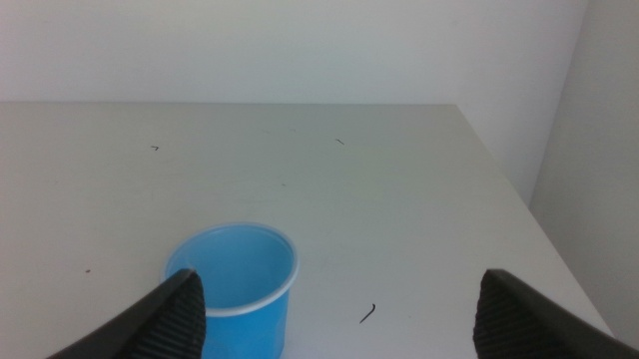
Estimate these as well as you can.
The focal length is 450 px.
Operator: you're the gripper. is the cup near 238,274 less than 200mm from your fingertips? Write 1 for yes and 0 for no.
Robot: 1
